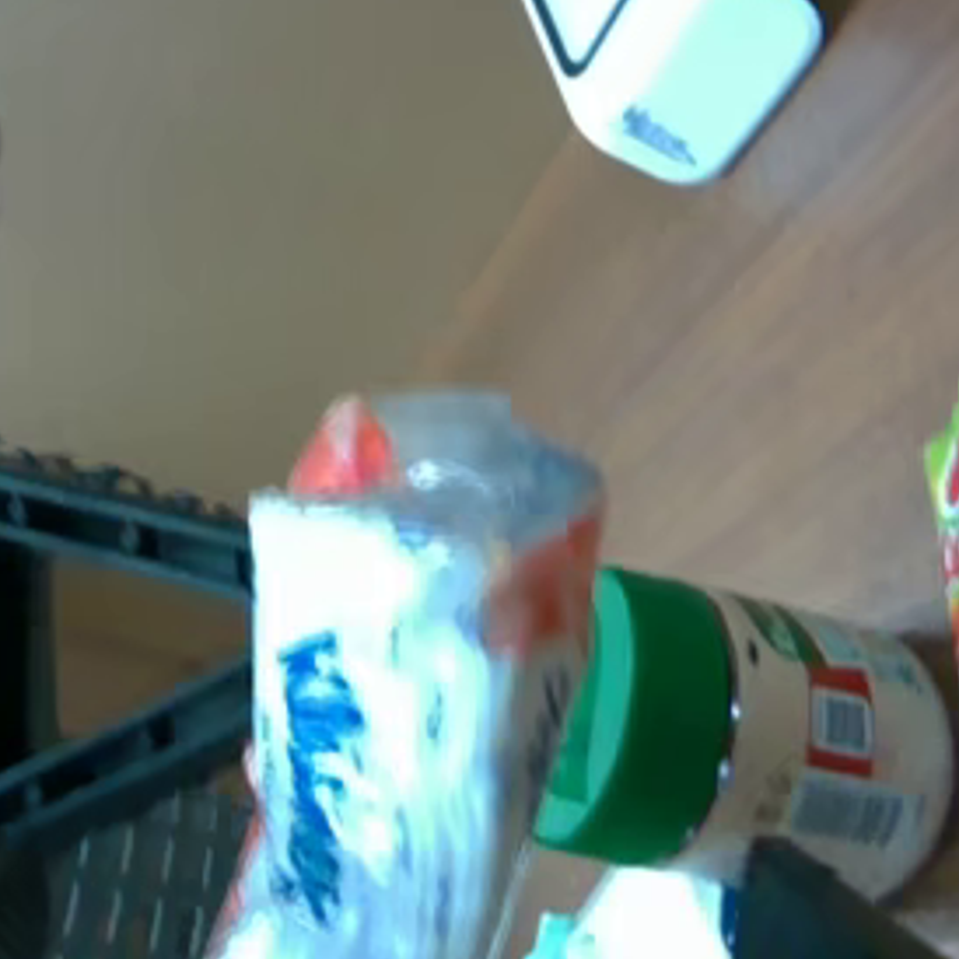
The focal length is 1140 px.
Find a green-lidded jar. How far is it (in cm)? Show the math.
Position in the image: (761, 722)
Endpoints: (727, 875), (791, 610)
Size in the image = sqrt((791 - 727)^2 + (875 - 610)^2) = 273 px
Physical size: about 5.9 cm
Distance from the camera = focal length * physical size / size in the image = 1140 * 5.9 / 273 = 24.6 cm
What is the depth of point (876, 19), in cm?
36.6
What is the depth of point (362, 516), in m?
0.09
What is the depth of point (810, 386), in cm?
34.8
